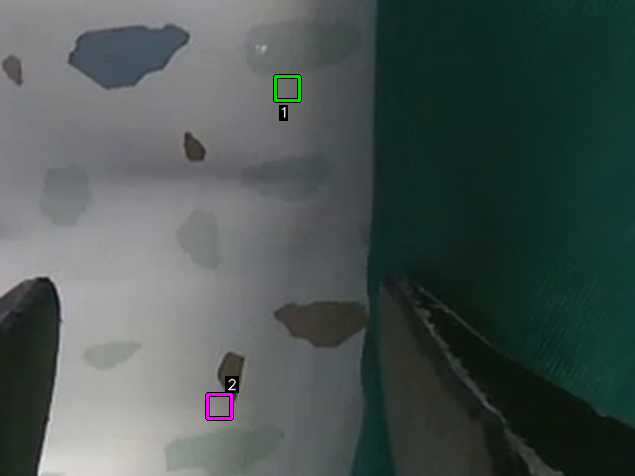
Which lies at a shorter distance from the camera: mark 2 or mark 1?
mark 1
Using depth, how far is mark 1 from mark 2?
~7.2 cm
